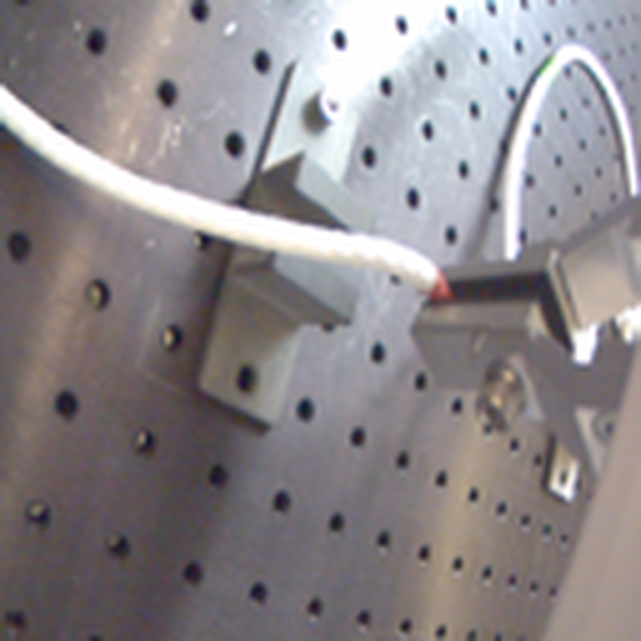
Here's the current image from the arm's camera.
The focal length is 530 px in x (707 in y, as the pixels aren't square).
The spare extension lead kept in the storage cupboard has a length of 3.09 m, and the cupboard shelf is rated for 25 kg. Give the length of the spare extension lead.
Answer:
The spare extension lead is 3.09 m long.
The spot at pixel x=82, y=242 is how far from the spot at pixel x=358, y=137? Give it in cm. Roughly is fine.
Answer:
10 centimetres
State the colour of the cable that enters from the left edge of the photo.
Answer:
The cable is white.
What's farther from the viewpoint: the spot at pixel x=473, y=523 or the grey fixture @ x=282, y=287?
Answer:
the spot at pixel x=473, y=523
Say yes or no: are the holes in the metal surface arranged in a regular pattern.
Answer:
Yes, the holes are arranged in a regular grid.
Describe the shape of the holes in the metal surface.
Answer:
The holes are round.
